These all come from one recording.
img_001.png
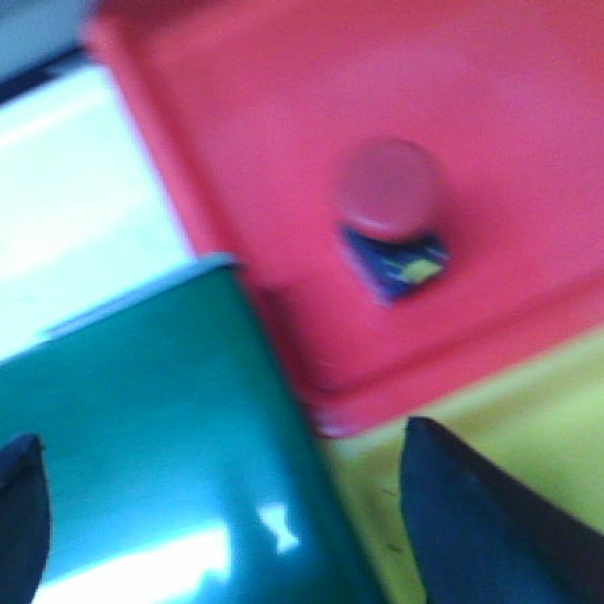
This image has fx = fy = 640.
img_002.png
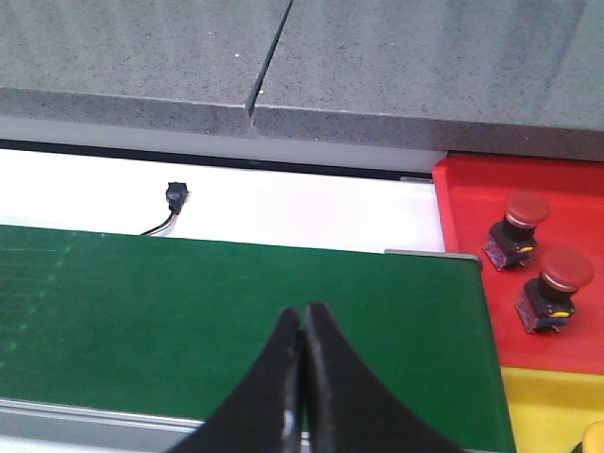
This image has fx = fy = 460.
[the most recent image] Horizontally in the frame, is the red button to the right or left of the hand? Right.
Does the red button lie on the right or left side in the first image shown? Right.
